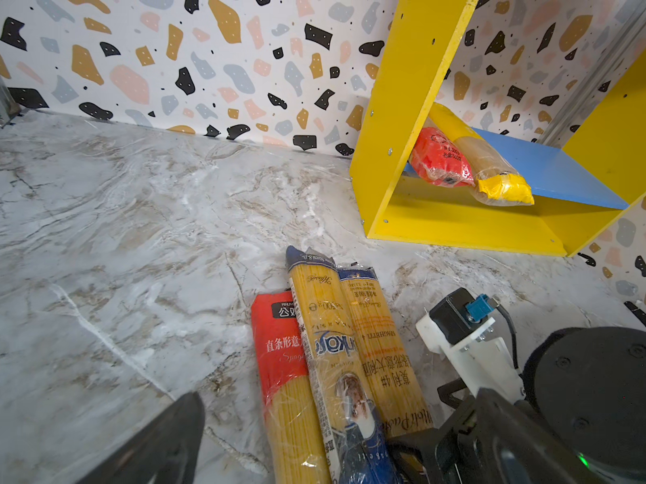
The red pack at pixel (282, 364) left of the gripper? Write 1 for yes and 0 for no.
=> 1
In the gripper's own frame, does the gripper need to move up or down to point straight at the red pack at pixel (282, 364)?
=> down
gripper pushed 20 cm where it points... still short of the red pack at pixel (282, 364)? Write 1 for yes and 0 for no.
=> 0
